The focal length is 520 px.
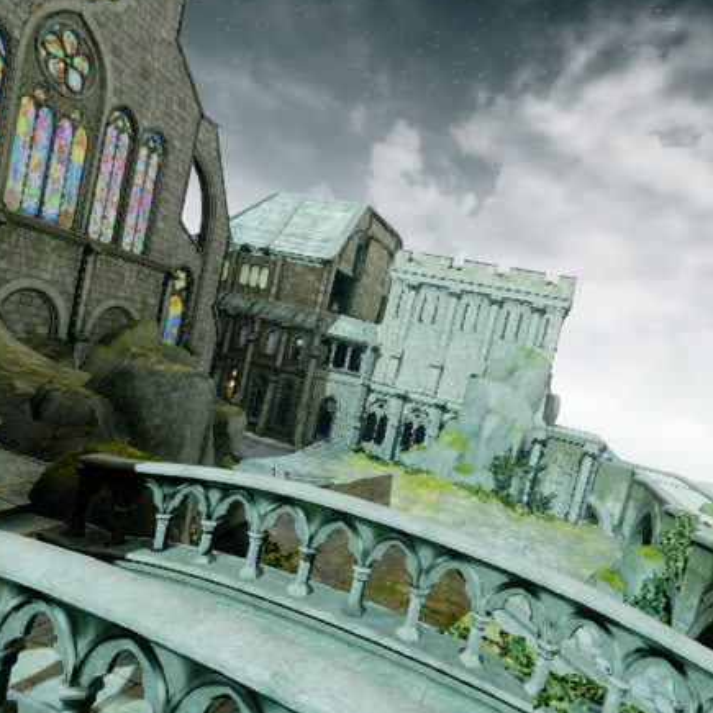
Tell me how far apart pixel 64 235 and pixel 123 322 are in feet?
19.8

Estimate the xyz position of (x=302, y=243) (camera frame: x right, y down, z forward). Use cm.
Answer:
(-432, -896, 4370)

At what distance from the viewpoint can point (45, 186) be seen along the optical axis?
2502 centimetres

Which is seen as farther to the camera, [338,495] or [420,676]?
[338,495]

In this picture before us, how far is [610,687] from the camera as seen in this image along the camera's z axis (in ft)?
15.2

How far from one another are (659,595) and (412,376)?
79.2 ft

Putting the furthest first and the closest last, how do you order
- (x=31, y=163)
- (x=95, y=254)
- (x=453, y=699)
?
1. (x=31, y=163)
2. (x=95, y=254)
3. (x=453, y=699)

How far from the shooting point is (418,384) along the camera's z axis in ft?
135

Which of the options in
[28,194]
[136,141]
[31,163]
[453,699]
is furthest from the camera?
[31,163]

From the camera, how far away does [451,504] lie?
3232cm

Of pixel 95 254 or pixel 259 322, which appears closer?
pixel 95 254

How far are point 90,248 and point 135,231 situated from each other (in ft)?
12.8

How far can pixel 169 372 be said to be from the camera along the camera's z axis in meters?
12.6

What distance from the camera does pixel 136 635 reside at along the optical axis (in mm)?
2808

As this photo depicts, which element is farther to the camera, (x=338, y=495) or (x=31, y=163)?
(x=31, y=163)

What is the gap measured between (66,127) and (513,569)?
4009 centimetres

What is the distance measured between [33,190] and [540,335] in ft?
114

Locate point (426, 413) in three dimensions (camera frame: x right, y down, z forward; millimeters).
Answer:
(5574, 4653, 40680)

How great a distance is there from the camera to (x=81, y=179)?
87.4ft

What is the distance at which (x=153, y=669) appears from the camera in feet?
9.13

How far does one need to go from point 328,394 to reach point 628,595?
25.6 m

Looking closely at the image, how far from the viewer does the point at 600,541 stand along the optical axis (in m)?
32.4

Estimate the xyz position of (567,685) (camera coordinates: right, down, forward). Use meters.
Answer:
(2.21, 3.44, 5.13)
